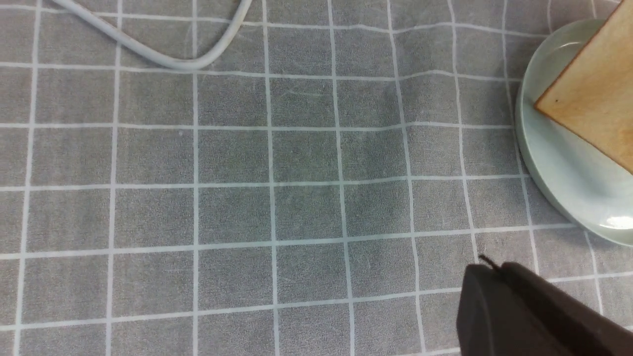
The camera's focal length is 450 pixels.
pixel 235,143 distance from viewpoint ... 11.5 inches.
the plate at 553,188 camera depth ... 13.3 inches.
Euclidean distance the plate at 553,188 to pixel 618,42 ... 4.2 inches.
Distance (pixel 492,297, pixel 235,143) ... 8.7 inches.
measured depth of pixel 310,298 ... 11.2 inches.
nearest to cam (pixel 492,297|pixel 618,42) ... Pixel 492,297.
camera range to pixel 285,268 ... 11.2 inches.
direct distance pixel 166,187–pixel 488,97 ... 9.8 inches.
